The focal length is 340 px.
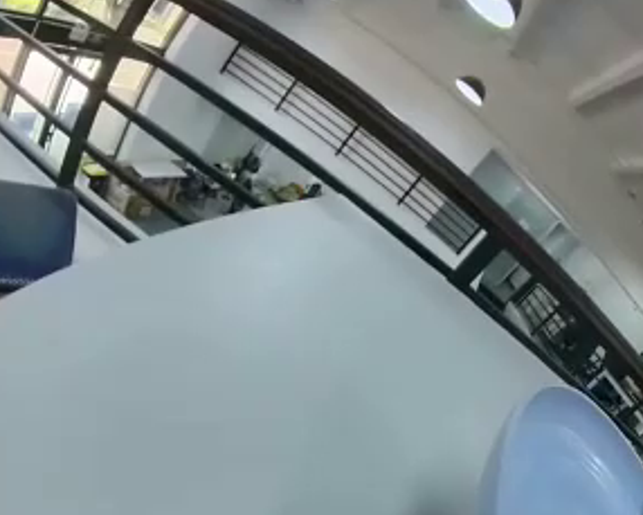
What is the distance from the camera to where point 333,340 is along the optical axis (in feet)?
1.18

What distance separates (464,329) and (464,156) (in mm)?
6581

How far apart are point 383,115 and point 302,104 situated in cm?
665.3

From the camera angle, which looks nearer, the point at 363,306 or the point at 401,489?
the point at 401,489

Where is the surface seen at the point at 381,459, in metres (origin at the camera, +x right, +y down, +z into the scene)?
(0.038, 0.159, 0.240)

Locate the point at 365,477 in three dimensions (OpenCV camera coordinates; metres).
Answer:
(0.021, 0.158, 0.218)

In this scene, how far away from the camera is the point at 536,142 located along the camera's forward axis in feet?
18.65

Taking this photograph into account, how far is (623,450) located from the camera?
12.0 cm

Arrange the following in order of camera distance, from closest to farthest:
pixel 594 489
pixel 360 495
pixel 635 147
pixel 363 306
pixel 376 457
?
1. pixel 594 489
2. pixel 360 495
3. pixel 376 457
4. pixel 363 306
5. pixel 635 147

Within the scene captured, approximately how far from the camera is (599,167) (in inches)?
206.02

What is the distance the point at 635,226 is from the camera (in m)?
5.09

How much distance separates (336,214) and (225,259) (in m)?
0.37

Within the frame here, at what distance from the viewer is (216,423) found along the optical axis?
21.0 centimetres

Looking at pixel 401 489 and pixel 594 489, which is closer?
pixel 594 489

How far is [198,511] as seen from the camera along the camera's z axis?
0.509 ft

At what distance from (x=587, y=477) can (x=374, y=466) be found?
0.16 metres

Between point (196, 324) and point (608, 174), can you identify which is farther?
point (608, 174)

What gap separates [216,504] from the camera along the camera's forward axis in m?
0.16

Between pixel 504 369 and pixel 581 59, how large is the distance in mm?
5718

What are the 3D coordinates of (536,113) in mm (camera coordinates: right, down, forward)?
(3577, -2927, 5542)

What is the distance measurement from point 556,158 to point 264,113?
18.496 feet

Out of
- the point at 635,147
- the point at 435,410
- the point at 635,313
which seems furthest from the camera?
the point at 635,313

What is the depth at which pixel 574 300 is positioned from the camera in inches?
32.36
